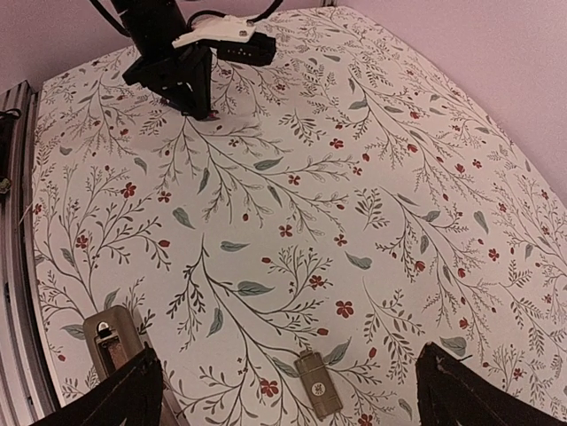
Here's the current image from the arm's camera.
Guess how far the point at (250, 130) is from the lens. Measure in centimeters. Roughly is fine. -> 36
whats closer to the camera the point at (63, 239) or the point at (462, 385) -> point at (462, 385)
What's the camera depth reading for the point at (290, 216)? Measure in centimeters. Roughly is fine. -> 30
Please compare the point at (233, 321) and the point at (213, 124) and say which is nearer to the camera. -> point at (233, 321)
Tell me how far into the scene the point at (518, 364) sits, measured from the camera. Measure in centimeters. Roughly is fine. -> 23
